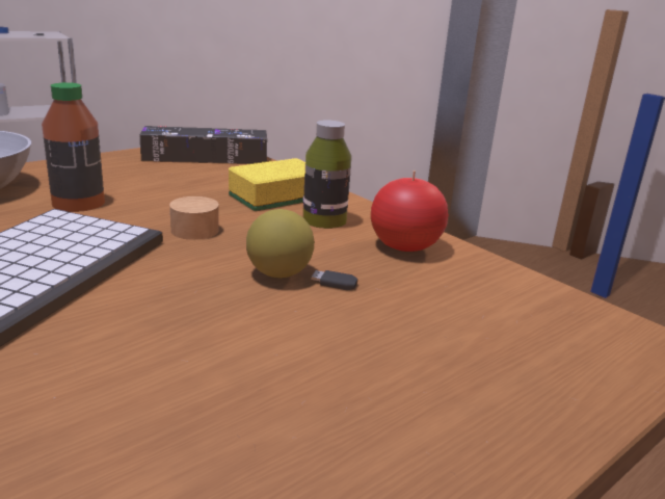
Based on this photo, what's the distance between the bottle at column 327, row 177 and the sponge at column 268, row 184? (in cm) Leave out the unit.
8.6

depth of point column 41, row 286
(in cm) Leave out the unit.
49.3

Quick one: depth of point column 422, row 199? (in cm) Leave out the unit.
60.3

the depth at point column 269, row 234? (in cm) Leave out the unit.
53.5

Check which of the sponge at column 268, row 184 and the ball at column 280, row 243 is farther from the camera.
sponge

Estimate depth: the cylinder at column 194, row 217. (in cm) Leave out the unit.
62.5

